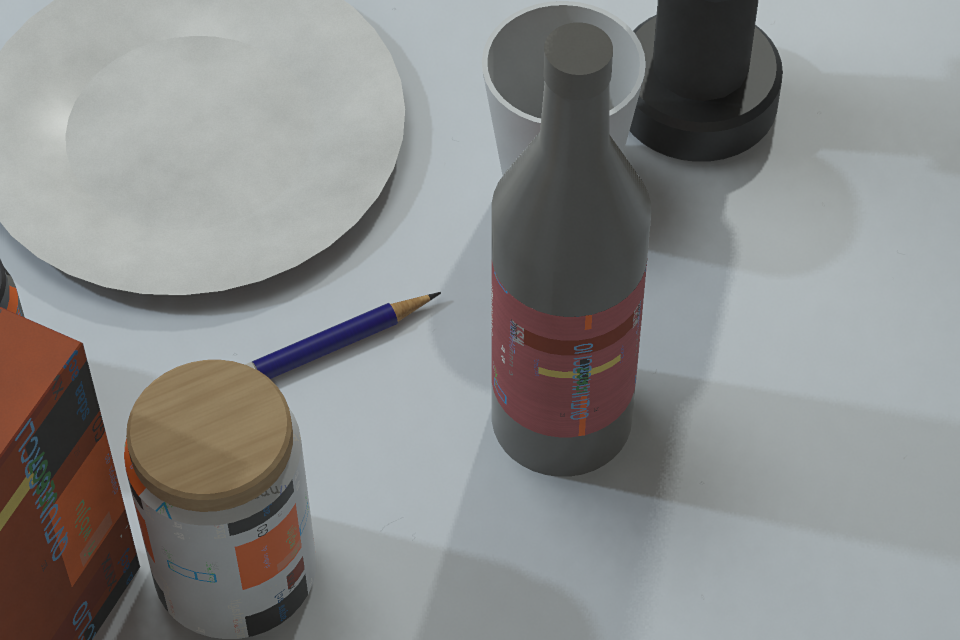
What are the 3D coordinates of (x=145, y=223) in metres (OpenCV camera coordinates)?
(-0.190, -0.055, 1.348)

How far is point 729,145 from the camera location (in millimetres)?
1364

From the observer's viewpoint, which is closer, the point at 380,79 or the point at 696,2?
the point at 696,2

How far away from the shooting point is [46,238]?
1330mm

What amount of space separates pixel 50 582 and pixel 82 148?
34.0 cm

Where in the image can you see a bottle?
(568, 273)

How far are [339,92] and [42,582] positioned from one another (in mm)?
399

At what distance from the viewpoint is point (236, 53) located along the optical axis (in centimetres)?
142.0

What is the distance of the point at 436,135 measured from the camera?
1389mm

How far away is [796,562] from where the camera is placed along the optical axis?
4.030 feet

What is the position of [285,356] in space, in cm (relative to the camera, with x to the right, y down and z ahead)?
(-10.5, 2.0, 128.7)

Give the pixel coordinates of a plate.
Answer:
(192,137)

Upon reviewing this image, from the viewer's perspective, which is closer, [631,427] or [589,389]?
[589,389]

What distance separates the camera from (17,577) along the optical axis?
108.7 cm

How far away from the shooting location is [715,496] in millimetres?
1251

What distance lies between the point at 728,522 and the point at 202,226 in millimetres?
345

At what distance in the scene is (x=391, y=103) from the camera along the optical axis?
1.383m

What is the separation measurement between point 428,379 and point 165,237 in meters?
0.176

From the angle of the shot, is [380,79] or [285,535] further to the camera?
[380,79]
